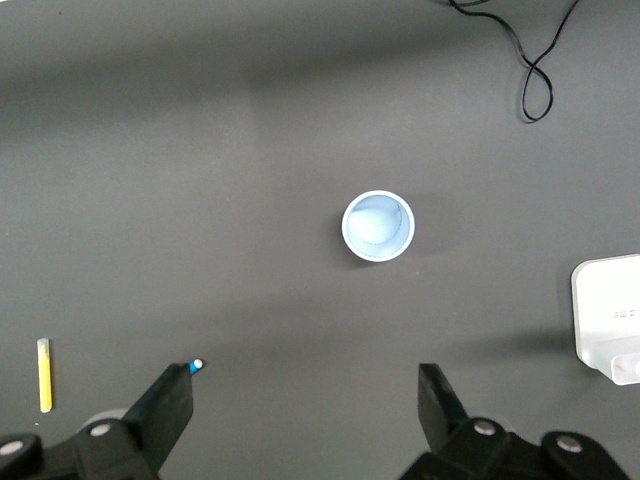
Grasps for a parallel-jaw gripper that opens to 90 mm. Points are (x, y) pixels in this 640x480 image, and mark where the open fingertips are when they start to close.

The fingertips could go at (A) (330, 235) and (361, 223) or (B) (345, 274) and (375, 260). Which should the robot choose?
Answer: A

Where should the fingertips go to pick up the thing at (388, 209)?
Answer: [[375, 262], [412, 206]]

